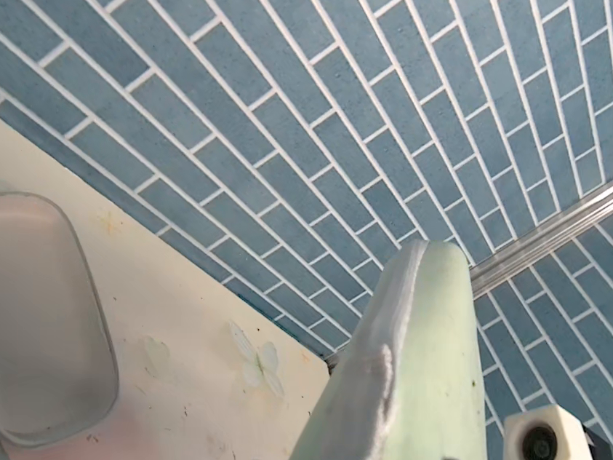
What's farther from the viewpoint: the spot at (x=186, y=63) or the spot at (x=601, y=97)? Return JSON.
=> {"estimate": "spot at (x=601, y=97)"}
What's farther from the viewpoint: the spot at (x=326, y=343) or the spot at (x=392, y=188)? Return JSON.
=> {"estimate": "spot at (x=326, y=343)"}
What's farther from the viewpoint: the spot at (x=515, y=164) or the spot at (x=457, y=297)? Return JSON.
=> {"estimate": "spot at (x=515, y=164)"}
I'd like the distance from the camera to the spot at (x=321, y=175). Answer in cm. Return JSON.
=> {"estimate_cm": 60.7}
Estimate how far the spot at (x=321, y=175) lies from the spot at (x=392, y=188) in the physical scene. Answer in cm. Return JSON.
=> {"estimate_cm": 10.6}
